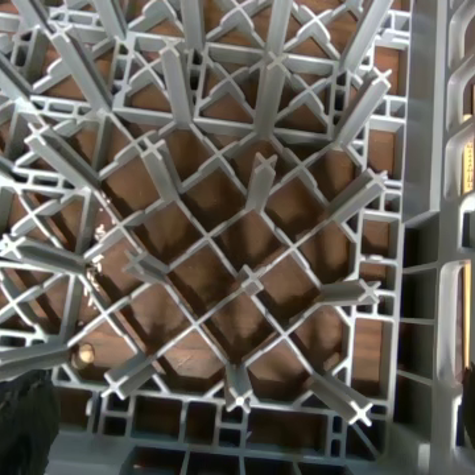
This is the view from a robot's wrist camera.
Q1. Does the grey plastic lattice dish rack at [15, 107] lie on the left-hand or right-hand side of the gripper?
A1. From what I can see, left.

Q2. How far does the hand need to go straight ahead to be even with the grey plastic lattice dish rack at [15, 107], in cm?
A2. 21.4 centimeters in the pointing direction.

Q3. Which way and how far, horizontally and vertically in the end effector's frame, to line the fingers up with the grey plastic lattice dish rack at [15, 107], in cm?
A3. Shift 15.4 centimeters to the left and 2.7 centimeters up.

